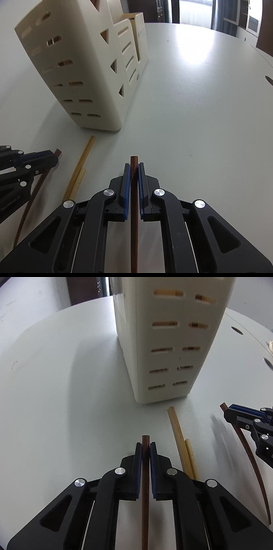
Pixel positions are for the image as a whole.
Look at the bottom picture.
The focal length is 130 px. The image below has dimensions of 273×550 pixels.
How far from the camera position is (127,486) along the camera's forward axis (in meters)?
0.074

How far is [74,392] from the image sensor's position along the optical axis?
0.611 feet

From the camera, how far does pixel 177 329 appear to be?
78mm

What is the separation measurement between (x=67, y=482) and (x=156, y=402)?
0.161 m

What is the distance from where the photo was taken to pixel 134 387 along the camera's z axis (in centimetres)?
15.3

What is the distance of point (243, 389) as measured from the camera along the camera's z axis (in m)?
0.189

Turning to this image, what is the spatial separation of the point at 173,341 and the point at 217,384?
15.5 centimetres

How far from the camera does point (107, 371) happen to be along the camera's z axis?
202 mm

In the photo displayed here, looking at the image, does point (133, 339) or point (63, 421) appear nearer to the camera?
point (133, 339)

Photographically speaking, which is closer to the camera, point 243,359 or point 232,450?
point 232,450

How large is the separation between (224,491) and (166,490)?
3.9cm

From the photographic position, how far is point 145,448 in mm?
127

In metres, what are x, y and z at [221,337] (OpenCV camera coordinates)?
(0.249, -0.231, 0.275)

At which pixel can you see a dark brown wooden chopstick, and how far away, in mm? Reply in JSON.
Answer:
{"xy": [145, 487], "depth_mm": 116}

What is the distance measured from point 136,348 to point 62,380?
0.169 m

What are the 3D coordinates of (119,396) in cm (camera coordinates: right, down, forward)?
(-2.4, -2.3, 18.0)

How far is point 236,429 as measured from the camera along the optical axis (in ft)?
0.458

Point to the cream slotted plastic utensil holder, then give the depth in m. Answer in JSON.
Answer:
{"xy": [170, 340], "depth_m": 0.087}
